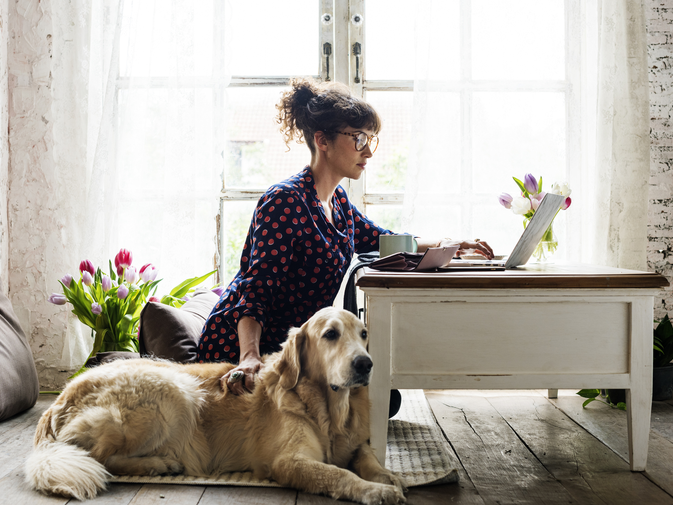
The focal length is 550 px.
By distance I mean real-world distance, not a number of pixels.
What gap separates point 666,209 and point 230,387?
2.66m

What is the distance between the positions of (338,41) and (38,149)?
178 centimetres

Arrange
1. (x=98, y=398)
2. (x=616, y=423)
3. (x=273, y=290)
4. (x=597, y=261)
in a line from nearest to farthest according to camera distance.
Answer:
(x=98, y=398), (x=273, y=290), (x=616, y=423), (x=597, y=261)

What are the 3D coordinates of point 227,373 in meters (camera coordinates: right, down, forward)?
(-0.34, 0.37, 1.69)

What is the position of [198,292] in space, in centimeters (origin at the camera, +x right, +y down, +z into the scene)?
(-67, 20, 270)

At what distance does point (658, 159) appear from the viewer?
121 inches

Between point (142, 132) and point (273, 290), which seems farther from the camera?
point (142, 132)

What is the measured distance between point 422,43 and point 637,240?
62.3 inches

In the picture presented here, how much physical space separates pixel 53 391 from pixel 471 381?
7.69ft

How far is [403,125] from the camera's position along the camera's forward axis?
3.20 meters

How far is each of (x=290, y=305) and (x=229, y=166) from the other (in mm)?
1526

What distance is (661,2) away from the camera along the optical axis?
10.1 feet

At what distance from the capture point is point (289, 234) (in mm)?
1868

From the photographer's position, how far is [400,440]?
205 cm

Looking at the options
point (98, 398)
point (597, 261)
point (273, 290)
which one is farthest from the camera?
point (597, 261)

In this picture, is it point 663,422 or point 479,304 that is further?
point 663,422

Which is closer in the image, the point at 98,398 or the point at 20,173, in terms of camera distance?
the point at 98,398

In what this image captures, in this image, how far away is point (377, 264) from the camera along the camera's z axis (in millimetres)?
1702

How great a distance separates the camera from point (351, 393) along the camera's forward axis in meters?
1.61

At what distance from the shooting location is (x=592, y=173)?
3.06 metres

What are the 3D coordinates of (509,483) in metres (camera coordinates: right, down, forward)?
(0.51, 0.68, 1.63)

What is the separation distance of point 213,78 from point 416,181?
1.26m

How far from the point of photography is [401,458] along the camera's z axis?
6.02ft
